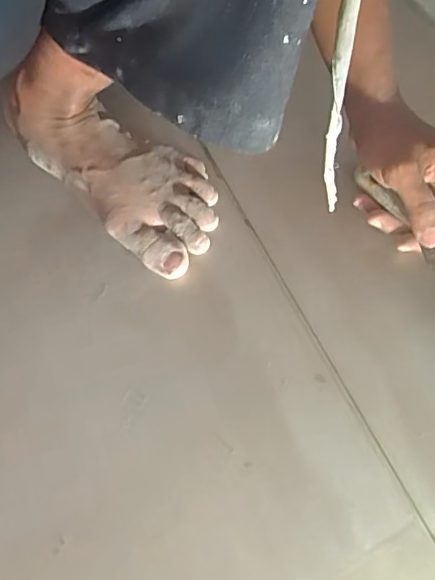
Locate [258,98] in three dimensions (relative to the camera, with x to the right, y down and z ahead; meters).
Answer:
(0.020, -0.094, 0.248)

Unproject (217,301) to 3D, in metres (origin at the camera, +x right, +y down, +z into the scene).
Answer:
(0.000, 0.008, 0.410)

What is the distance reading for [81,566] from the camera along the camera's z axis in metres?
0.334

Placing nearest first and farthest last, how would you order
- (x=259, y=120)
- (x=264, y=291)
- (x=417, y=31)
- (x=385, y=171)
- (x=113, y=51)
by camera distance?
(x=259, y=120) < (x=113, y=51) < (x=385, y=171) < (x=264, y=291) < (x=417, y=31)

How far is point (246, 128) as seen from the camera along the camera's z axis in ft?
0.849

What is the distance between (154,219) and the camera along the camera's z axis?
415 mm

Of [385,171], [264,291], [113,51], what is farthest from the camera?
[264,291]

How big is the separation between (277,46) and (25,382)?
0.294 meters

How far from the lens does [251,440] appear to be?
1.188ft

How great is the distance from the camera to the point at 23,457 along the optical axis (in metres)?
0.367

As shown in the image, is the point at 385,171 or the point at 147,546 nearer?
the point at 147,546

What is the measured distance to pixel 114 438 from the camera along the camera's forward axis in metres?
0.368

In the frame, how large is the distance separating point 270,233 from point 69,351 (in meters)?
0.182

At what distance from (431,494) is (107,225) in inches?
11.57

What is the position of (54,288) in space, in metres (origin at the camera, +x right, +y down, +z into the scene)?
(-0.128, -0.002, 0.419)

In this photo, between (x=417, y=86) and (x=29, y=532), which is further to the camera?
(x=417, y=86)

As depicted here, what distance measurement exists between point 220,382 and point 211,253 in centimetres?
10.4

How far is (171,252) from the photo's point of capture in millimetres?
406

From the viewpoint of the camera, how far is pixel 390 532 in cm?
33.8

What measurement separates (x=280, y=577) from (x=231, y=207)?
0.268 meters

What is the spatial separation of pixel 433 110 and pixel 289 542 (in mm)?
449

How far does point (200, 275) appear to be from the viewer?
0.420 meters

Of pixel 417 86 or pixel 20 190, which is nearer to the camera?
pixel 20 190
